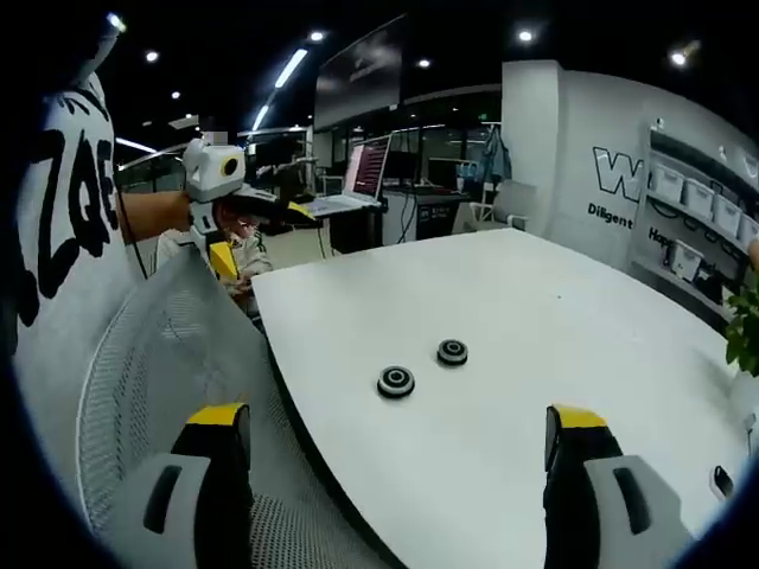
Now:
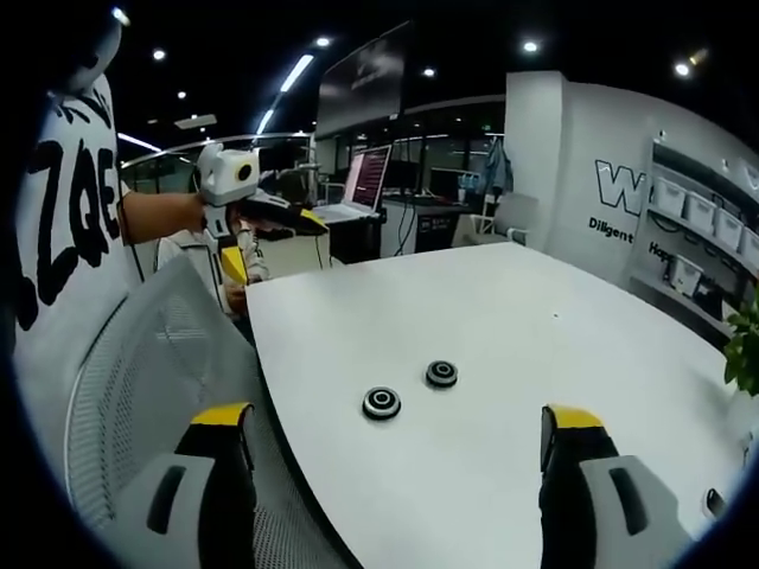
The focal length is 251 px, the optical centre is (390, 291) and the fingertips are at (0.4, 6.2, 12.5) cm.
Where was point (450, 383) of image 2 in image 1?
[460, 361]
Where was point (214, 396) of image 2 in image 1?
[224, 387]
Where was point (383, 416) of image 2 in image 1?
[397, 395]
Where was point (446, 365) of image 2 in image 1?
[456, 344]
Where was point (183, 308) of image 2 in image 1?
[189, 302]
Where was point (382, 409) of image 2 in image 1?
[396, 387]
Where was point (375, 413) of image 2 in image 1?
[389, 391]
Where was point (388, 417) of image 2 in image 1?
[402, 396]
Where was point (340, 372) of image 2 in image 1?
[353, 354]
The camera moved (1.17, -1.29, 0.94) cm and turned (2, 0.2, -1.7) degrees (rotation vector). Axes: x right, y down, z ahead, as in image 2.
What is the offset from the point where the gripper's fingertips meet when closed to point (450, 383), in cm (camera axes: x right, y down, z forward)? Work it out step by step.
In image 1: (460, 361)
Lens distortion: too large to triangulate
Estimated depth ≈ 30.9 cm
Right of the camera ≈ 7.9 cm
Down from the camera ≈ 12.1 cm
From the fingertips = (right, down, depth) − fingertips = (7.9, 12.1, 30.9) − (0.4, 6.2, 12.5) = (7.5, 5.9, 18.4) cm
Between the fingers? no
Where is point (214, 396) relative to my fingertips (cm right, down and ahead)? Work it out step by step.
In image 1: (224, 387)
Lens distortion: too large to triangulate
Estimated depth ≈ 20.4 cm
Right of the camera ≈ -19.0 cm
Down from the camera ≈ 11.3 cm
From the fingertips = (right, down, depth) − fingertips = (-19.0, 11.3, 20.4) − (0.4, 6.2, 12.5) = (-19.4, 5.1, 7.9) cm
Between the fingers? no
